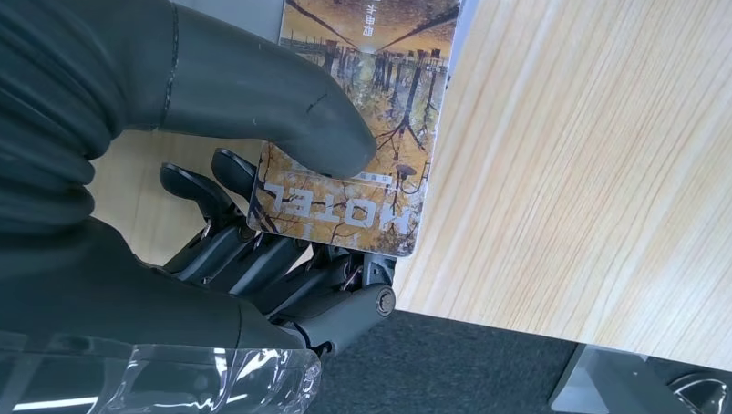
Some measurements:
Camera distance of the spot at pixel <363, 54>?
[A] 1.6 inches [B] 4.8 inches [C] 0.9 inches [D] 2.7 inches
[B]
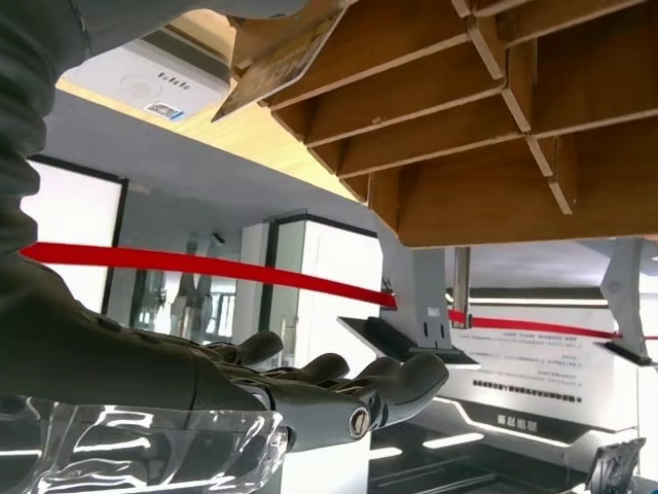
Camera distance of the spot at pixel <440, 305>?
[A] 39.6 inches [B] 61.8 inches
[B]
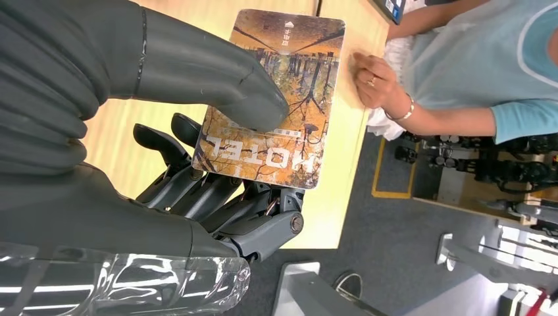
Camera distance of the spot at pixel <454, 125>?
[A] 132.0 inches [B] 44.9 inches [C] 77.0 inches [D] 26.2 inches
[D]
